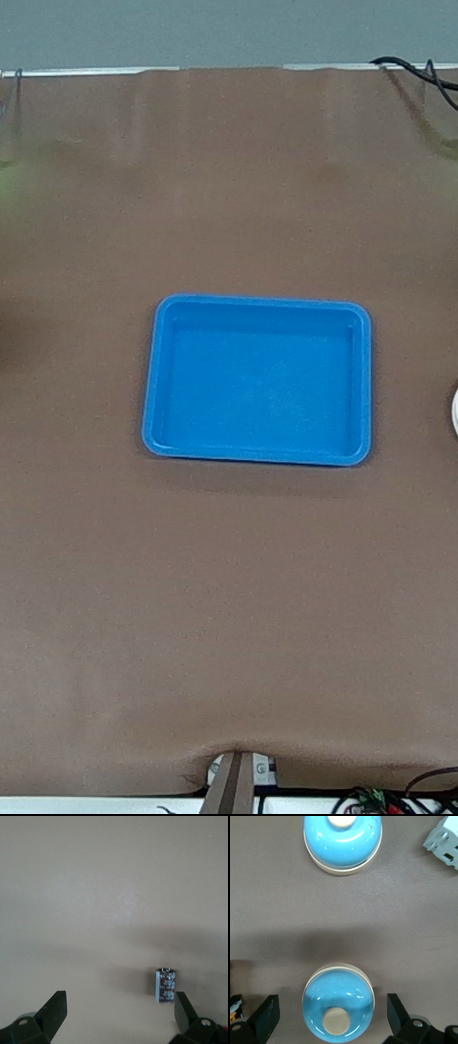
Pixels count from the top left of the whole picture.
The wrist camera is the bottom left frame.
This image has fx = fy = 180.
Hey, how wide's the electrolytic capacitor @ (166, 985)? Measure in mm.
29 mm
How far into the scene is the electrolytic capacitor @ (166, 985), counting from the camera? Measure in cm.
26.9 cm
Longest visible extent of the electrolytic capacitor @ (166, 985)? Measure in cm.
5.2 cm
